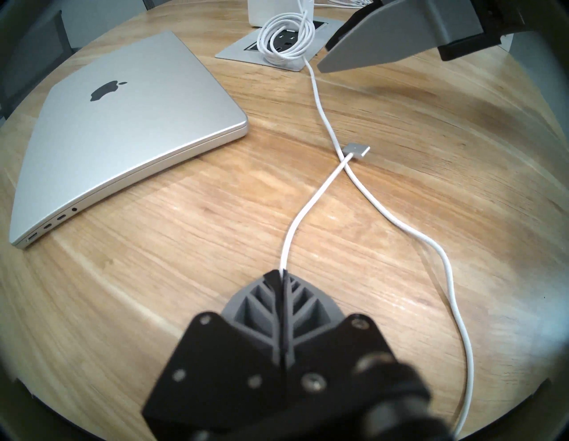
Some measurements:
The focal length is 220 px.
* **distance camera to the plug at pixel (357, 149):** 6.4 in
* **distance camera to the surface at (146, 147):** 5.9 in
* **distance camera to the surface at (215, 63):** 9.7 in
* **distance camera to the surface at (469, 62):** 11.8 in
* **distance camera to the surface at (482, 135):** 7.5 in
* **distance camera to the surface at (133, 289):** 4.6 in
